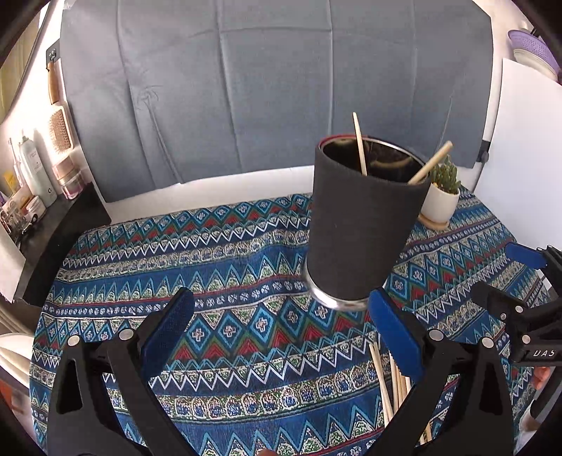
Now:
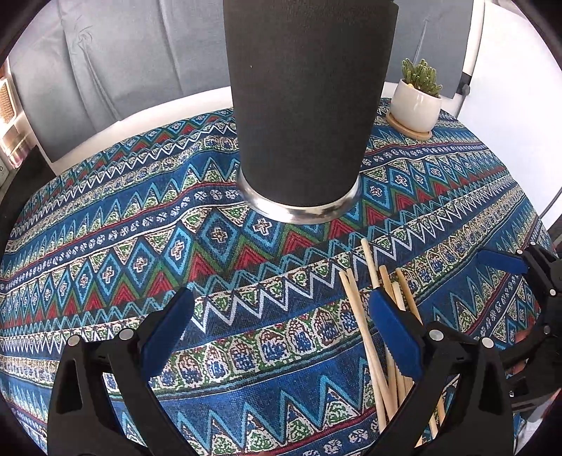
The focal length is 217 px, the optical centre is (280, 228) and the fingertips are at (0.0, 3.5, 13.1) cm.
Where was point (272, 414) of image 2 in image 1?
[321, 428]
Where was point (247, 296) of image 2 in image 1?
[311, 358]
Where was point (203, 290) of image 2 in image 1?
[284, 354]
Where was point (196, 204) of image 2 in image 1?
[274, 292]
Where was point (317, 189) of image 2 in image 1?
[359, 291]
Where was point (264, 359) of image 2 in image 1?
[320, 395]
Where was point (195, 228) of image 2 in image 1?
[276, 311]
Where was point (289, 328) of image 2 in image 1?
[336, 377]
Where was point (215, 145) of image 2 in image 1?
[282, 239]
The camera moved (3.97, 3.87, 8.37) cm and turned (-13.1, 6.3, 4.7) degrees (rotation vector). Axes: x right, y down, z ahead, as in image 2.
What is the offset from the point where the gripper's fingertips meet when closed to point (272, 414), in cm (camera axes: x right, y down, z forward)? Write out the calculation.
In image 1: (321, 428)
Lens distortion: too large to triangulate
Depth by eye ≈ 9.2 cm
Right of the camera ≈ -0.5 cm
Down from the camera ≈ 10.9 cm
From the fingertips = (right, down, depth) - fingertips = (-0.5, 10.9, 9.2) - (0.0, 3.5, 13.1) = (-0.5, 7.4, -3.9) cm
Between the fingers? no
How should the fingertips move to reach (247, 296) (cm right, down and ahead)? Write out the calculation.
In image 1: (311, 358)
Lens distortion: too large to triangulate
Depth by eye ≈ 13.6 cm
Right of the camera ≈ -2.1 cm
Down from the camera ≈ 4.5 cm
From the fingertips = (right, down, depth) - fingertips = (-2.1, 4.5, 13.6) - (0.0, 3.5, 13.1) = (-2.1, 1.0, 0.5) cm
Between the fingers? maybe
